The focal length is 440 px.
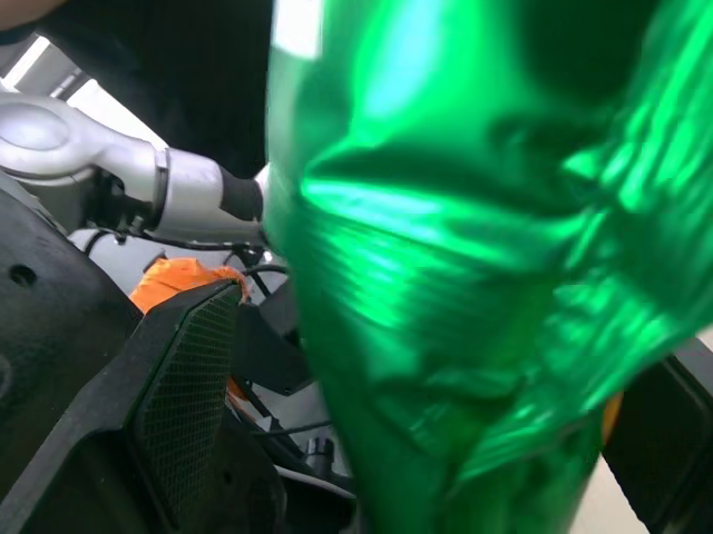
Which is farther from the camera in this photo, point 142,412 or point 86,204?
point 86,204

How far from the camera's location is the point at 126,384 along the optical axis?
0.064m

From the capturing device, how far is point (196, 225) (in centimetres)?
32.4

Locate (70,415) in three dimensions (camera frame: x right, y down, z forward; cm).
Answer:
(-3.9, 2.1, 6.1)

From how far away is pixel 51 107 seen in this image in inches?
10.28

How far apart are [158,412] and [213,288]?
3.3 cm

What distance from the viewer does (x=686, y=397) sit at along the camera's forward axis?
6.1 centimetres

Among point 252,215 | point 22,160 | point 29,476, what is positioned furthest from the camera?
point 252,215

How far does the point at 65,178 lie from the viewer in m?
0.252

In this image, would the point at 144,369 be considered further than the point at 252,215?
No

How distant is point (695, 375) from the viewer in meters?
0.062

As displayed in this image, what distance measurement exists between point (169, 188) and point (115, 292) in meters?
0.108

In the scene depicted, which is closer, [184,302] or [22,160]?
[184,302]

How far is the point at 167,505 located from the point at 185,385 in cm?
1.8

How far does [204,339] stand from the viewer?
0.267ft

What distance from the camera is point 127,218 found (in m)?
0.293

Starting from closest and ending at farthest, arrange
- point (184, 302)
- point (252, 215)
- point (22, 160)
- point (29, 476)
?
point (29, 476) → point (184, 302) → point (22, 160) → point (252, 215)

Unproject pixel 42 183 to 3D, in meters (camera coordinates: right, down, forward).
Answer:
(-0.172, -0.045, 0.242)

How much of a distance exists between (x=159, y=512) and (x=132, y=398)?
0.019m

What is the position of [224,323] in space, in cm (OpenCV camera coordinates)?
(-2.7, 1.2, 9.2)

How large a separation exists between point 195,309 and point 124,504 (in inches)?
1.28

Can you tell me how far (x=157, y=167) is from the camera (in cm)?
29.8
